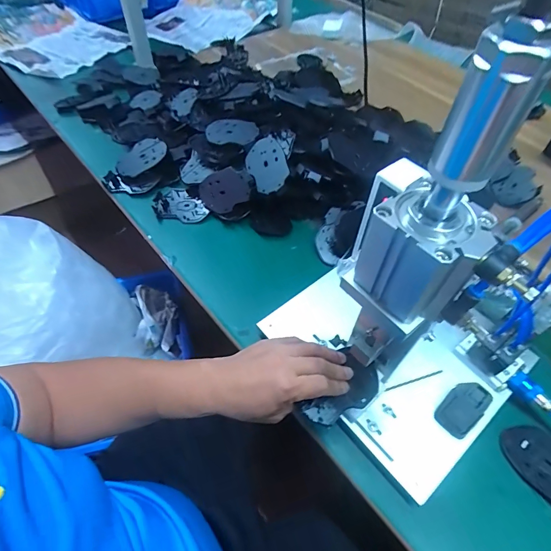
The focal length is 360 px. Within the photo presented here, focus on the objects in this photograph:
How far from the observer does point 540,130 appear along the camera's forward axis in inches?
35.94

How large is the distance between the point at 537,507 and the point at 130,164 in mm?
888

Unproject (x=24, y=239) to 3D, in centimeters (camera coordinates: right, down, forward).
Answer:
(-54.7, -7.8, 78.2)

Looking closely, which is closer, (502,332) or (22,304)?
(502,332)

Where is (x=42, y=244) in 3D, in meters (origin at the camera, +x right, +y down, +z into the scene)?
(-0.521, -0.070, 0.801)

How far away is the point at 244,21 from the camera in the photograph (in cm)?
138.9

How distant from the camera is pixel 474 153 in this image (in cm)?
18.8

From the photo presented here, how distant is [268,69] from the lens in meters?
1.08

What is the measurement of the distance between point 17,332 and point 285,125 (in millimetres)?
656

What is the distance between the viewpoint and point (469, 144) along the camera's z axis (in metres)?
0.19

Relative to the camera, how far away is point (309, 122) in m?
0.72

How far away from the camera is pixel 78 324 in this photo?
2.565 feet

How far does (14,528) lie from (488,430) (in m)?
0.52

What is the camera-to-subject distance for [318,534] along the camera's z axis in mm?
536

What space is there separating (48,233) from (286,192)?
1.865ft

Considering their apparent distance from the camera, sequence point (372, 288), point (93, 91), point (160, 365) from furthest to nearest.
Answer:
point (93, 91), point (160, 365), point (372, 288)

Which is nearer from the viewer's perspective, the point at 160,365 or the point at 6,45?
the point at 160,365

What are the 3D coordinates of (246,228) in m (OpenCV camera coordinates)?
(-0.056, -0.092, 0.700)

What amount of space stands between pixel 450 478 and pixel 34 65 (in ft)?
4.32

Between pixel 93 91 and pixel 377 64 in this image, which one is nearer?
pixel 93 91

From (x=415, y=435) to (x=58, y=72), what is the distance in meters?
1.27

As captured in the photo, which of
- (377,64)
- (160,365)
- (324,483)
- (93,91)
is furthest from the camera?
(377,64)

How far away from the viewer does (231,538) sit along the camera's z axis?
51.0cm
